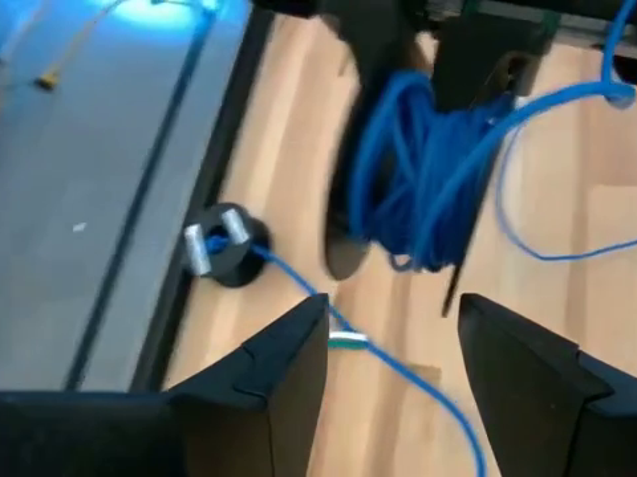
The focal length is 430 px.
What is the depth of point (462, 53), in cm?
12.4
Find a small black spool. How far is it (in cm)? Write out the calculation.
Location: (226, 223)
Endpoints: (230, 203), (241, 286)
Apparent span = √((241 - 230)² + (286 - 203)²) = 84 px
Real span ≈ 7.1 cm
Depth = focal length · real span / apparent span = 430 · 7.1 / 84 = 36.3 cm
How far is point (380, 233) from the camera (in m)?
0.14
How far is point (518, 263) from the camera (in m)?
0.30
